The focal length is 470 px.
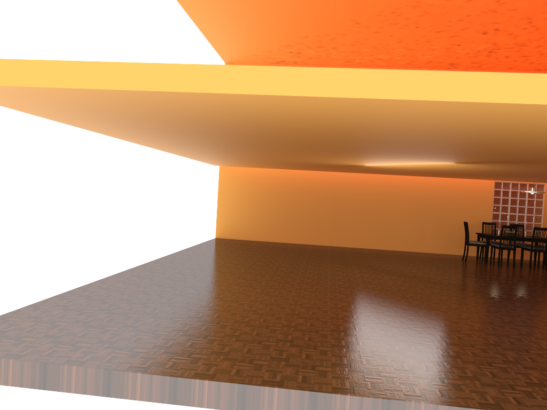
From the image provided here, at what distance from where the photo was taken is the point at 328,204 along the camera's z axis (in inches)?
436

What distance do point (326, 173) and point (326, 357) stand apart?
7960 mm

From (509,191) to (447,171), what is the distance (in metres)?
3.31

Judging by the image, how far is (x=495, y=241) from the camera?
35.0ft

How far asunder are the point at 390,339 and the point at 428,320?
90 centimetres

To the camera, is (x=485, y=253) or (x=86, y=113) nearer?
(x=86, y=113)

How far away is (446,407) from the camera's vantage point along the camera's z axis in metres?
2.68

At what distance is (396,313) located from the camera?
480cm

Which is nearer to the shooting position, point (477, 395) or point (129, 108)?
point (477, 395)

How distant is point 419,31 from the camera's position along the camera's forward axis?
848 cm

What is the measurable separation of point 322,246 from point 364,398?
8219 millimetres

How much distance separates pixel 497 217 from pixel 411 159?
5.40 metres

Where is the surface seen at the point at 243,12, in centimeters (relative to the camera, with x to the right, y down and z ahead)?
(-51, -327, 806)

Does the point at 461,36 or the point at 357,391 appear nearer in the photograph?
the point at 357,391

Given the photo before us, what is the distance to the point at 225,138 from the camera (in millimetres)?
5126

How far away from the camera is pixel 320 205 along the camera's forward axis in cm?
1110

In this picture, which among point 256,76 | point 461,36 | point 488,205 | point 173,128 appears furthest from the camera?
point 488,205

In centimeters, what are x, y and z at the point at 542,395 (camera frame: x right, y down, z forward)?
(165, 117, 290)

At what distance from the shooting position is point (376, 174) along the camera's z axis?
1094cm

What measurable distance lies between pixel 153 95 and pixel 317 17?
5.89 m

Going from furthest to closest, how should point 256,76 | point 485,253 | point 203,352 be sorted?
point 485,253 > point 203,352 > point 256,76

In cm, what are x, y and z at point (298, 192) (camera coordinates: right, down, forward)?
(59, -28, 1116)

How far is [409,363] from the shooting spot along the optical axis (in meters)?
3.34
